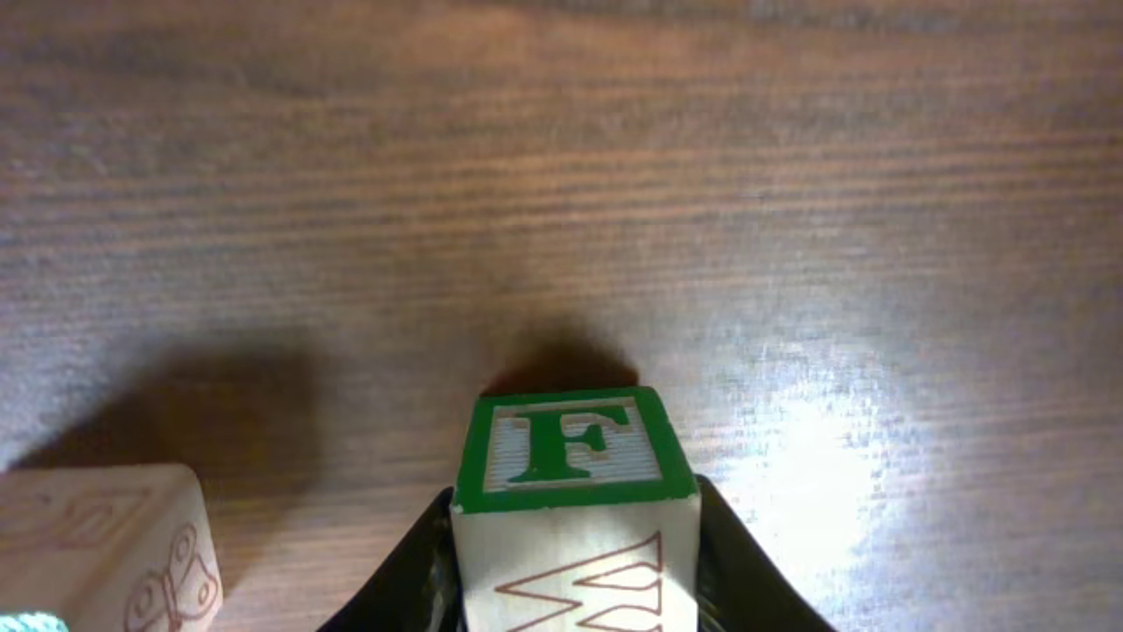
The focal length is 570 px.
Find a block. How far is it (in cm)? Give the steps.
Location: (574, 511)
Endpoints: (451, 509), (699, 509)
Apparent span = 699 - 451 = 248 px
Real span ≈ 3.0 cm
Distance = focal length * real span / apparent span = 570 * 3.0 / 248 = 6.9 cm
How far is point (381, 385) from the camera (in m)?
0.093
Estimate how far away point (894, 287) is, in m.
0.096
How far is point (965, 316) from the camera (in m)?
0.100
